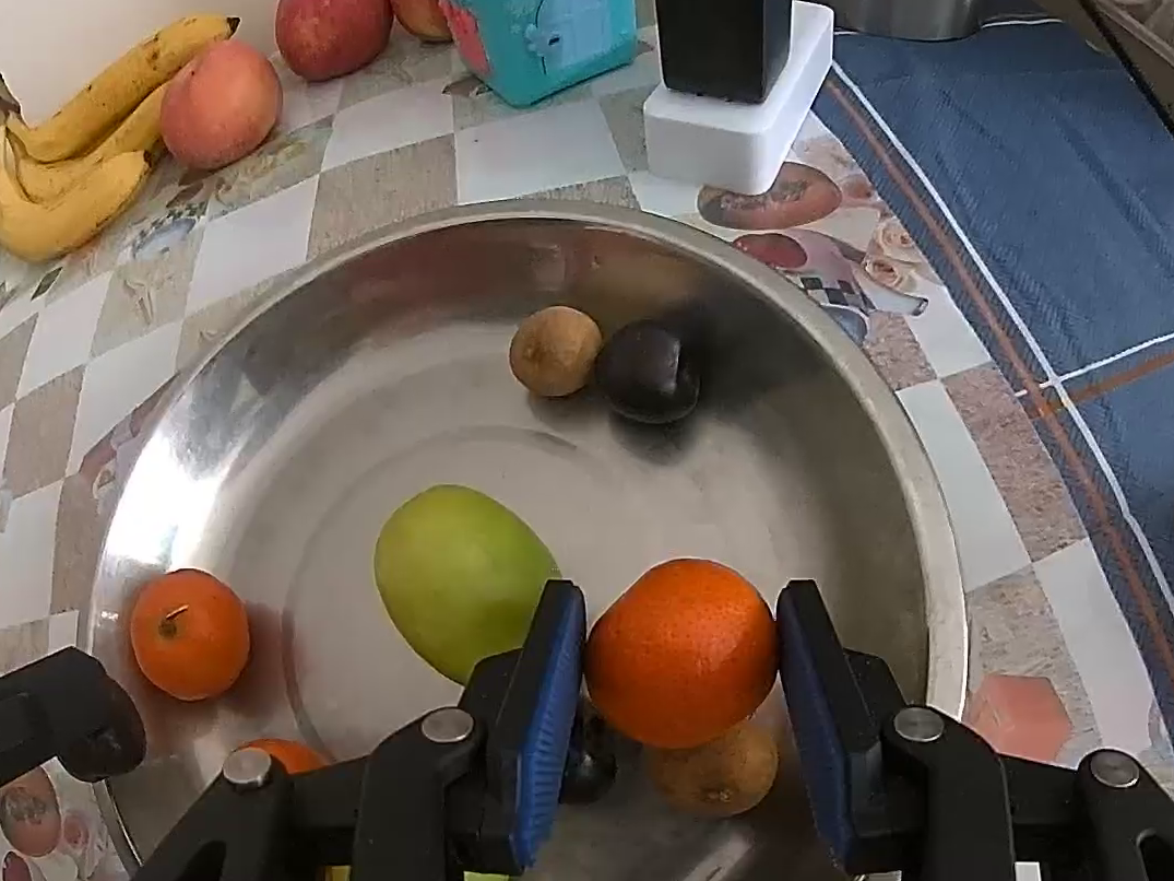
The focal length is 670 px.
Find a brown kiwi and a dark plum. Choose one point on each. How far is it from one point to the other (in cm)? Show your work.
Brown kiwi: at (553, 352), depth ≈ 17.8 cm
Dark plum: at (647, 372), depth ≈ 17.3 cm
Difference across the image ≈ 2.6 cm
Depth difference = 17.8 - 17.3 = 0.5 cm
Total distance = √(difference across the image² + depth difference²) = √(2.6² + 0.5²) = 2.6 cm
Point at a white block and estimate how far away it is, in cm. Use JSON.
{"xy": [714, 147], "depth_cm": 22.2}
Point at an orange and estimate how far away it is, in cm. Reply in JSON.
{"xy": [682, 649], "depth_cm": 10.6}
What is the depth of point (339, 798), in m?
0.068
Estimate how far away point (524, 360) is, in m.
0.181
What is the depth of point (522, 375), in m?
0.184
